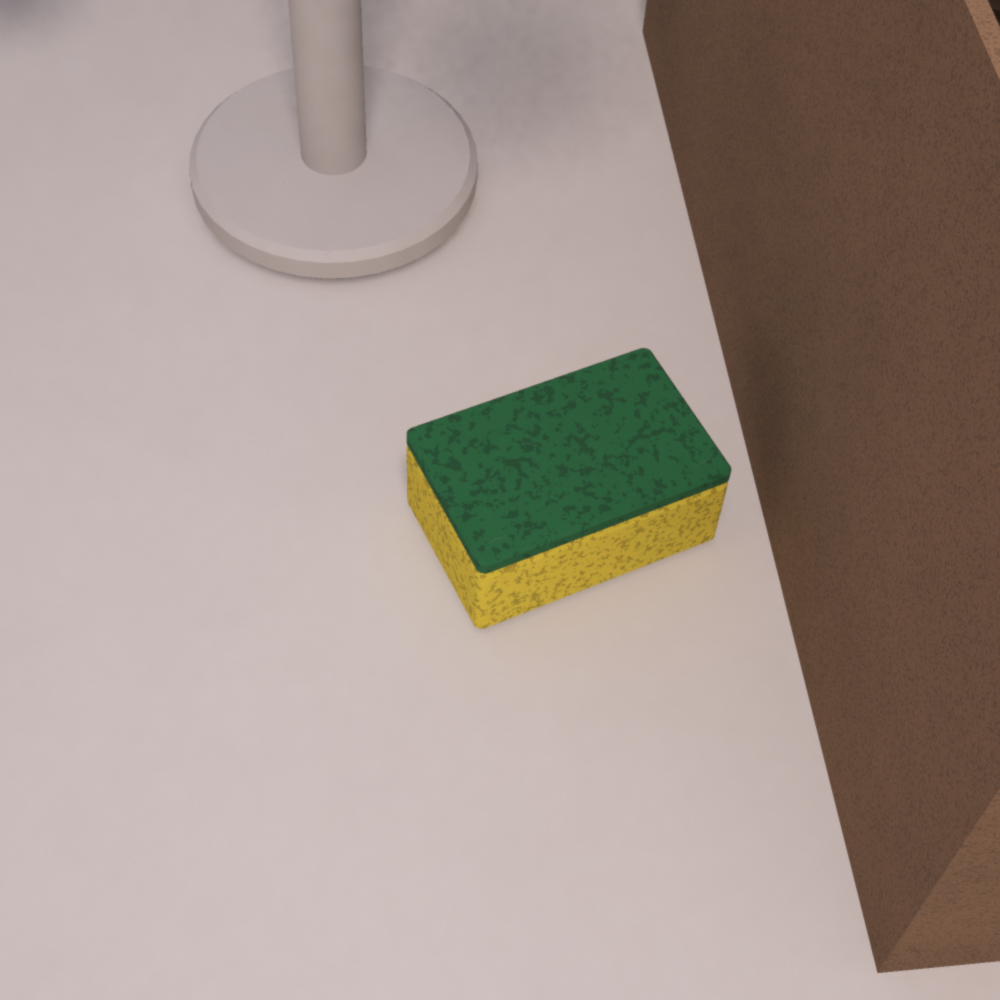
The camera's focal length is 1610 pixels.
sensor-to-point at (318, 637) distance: 49.6 centimeters
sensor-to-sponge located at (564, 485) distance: 48.6 centimeters
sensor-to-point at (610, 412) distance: 50.3 centimeters
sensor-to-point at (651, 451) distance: 49.5 centimeters
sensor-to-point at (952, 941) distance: 42.6 centimeters
